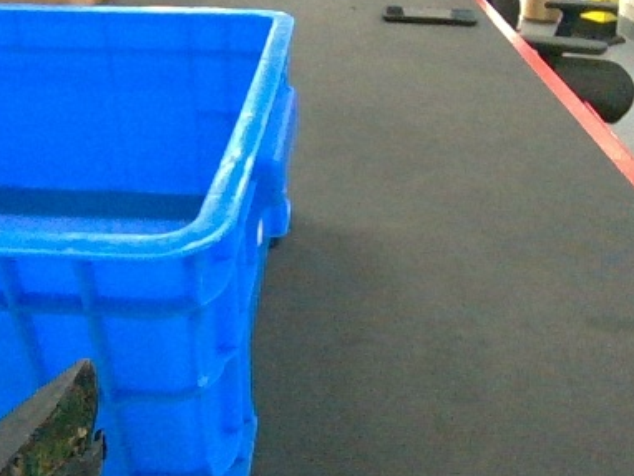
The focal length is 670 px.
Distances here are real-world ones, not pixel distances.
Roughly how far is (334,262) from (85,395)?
430mm

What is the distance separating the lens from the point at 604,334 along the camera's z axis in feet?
1.479

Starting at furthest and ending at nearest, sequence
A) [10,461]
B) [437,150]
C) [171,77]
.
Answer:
[437,150] → [171,77] → [10,461]

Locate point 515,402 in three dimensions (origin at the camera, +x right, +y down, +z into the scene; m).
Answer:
(0.117, 0.097, 0.396)

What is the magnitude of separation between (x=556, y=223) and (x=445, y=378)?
240 mm

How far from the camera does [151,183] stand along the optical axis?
1.841 ft

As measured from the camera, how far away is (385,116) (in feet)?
2.638

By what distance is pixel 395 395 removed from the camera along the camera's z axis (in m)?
0.398

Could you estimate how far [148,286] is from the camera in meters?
0.240

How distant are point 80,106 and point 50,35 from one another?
5.8 centimetres

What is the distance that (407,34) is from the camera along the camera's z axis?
1.129m

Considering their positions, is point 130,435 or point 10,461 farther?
point 130,435

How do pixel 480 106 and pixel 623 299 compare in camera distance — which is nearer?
pixel 623 299

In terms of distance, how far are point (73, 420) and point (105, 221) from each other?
1.535 ft

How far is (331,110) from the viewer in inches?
32.15

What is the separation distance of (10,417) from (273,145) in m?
0.267

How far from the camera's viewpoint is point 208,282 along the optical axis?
25.2 cm

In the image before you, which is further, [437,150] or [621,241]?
[437,150]

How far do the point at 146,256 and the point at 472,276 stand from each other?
33.5 centimetres

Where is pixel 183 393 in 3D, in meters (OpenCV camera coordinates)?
(-0.054, 0.063, 0.272)

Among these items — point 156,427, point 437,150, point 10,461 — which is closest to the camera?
point 10,461

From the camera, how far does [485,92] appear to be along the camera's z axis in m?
0.887

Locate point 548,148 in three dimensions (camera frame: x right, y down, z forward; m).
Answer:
(0.253, -0.098, 0.731)
